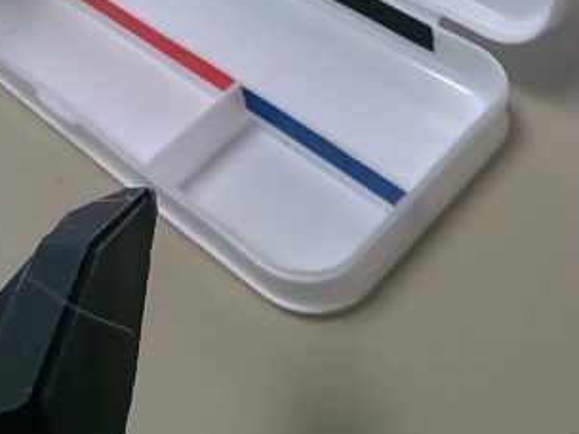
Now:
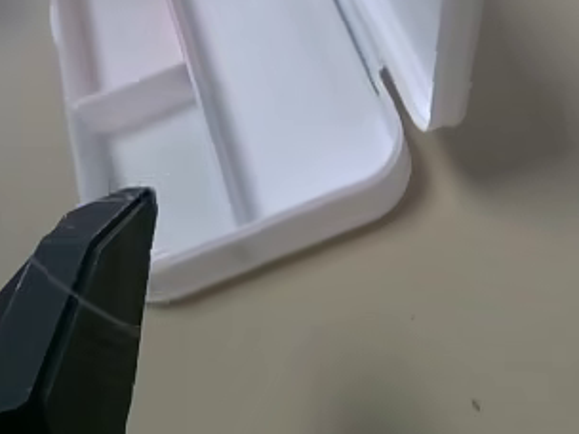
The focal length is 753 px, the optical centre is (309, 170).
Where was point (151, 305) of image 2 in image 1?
out of view
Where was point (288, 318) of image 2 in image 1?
out of view
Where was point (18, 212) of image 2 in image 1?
out of view
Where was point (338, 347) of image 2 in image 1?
out of view
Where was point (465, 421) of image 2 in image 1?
out of view
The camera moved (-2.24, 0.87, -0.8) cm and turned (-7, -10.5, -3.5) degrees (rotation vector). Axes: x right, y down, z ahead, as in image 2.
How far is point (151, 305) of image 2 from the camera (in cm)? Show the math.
Match in image 1: out of view, so can't triangulate
Estimated depth ≈ 19.5 cm
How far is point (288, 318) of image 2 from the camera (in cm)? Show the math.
Match in image 1: out of view, so can't triangulate
Estimated depth ≈ 18.4 cm
